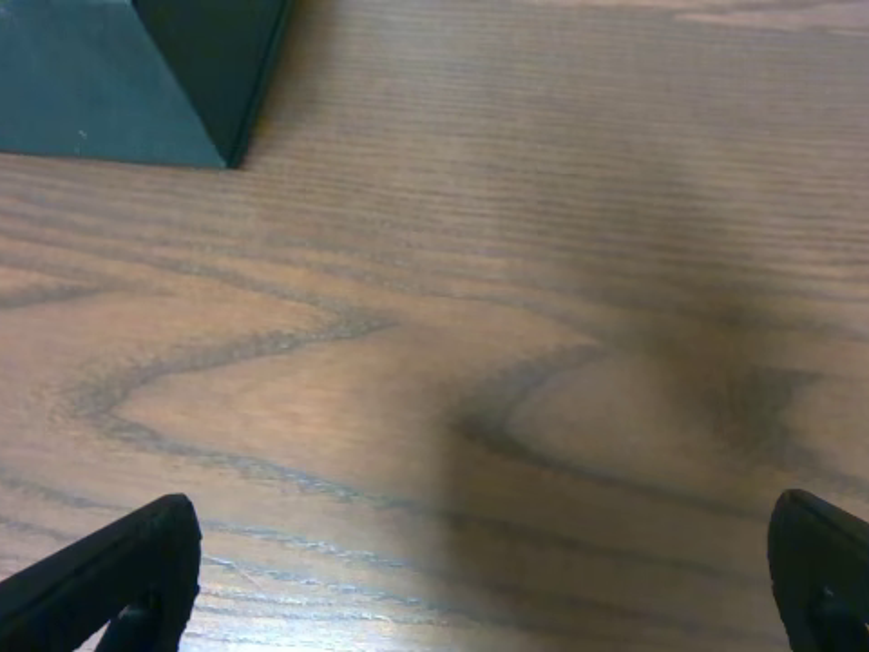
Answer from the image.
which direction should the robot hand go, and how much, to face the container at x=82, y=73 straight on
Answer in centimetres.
left: 13.6 cm and up: 6.6 cm
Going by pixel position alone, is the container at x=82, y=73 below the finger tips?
nope
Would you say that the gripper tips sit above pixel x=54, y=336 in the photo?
nope
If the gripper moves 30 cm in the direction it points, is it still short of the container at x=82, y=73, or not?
nope
